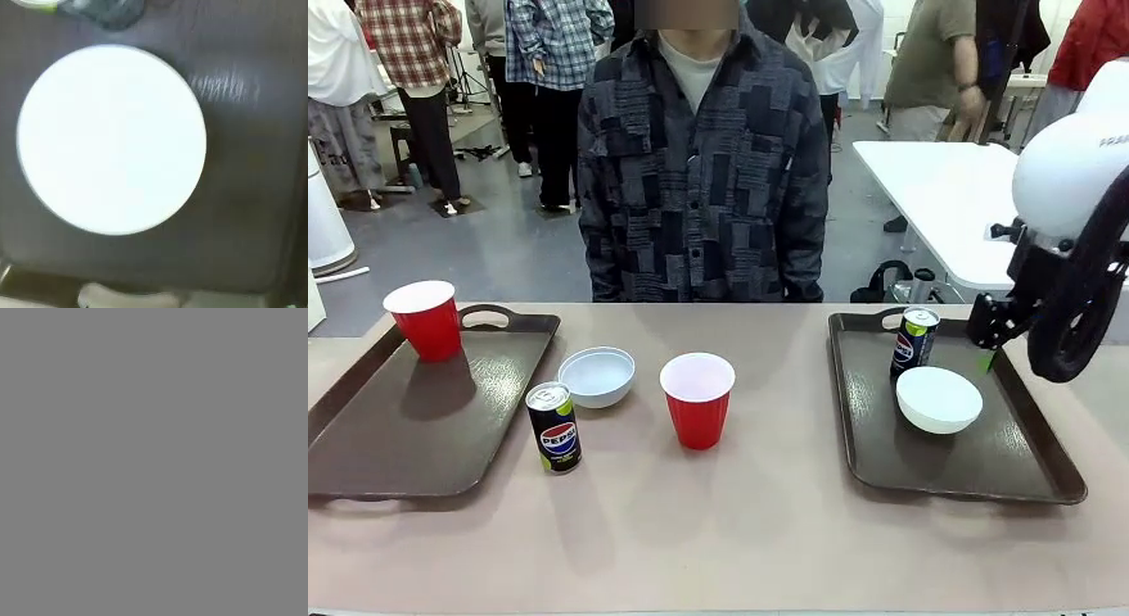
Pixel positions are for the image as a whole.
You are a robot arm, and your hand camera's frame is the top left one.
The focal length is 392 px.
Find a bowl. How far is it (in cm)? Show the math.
Location: (111, 140)
Edges: (111, 44), (111, 235)
Apparent size = 235 − 44 = 191 px
Real size ≈ 11.3 cm
Depth = focal length × real size ÷ apparent size = 392 × 11.3 ÷ 191 = 23.2 cm
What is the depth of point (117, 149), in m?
0.222
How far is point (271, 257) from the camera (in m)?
0.304
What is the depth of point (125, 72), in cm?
20.8
